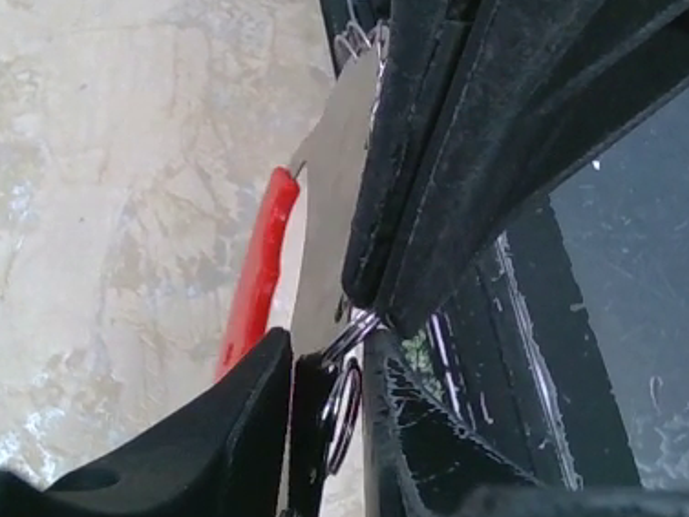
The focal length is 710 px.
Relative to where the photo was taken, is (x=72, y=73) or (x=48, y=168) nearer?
(x=48, y=168)

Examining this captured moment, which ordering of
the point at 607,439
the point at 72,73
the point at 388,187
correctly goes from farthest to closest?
the point at 72,73
the point at 607,439
the point at 388,187

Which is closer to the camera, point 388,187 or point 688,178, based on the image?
point 388,187

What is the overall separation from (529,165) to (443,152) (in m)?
0.029

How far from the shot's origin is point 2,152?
0.480 metres

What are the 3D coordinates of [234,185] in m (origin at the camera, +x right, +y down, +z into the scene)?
(-0.076, -0.052, 0.500)

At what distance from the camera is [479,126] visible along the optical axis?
0.316 ft

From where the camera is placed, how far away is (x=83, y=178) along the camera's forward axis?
0.482m

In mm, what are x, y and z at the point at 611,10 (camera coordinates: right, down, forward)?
(41, -38, 106)

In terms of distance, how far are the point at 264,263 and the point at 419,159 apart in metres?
0.106

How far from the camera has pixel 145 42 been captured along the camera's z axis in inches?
21.16

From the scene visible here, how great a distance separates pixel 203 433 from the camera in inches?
3.60

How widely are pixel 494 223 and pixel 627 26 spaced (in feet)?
0.123

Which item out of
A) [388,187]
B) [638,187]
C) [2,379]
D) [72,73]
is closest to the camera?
[388,187]

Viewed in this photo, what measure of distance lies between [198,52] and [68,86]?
0.098 meters

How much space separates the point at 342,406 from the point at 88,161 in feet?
1.354

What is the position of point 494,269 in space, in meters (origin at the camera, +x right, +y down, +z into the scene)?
(0.106, 0.007, 0.503)

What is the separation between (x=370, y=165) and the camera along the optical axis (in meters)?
0.107

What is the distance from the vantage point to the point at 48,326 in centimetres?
43.8

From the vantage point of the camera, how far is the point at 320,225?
6.14 inches

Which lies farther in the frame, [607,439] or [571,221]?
[571,221]

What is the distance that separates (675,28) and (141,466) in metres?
0.115

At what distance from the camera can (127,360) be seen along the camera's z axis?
43.8cm
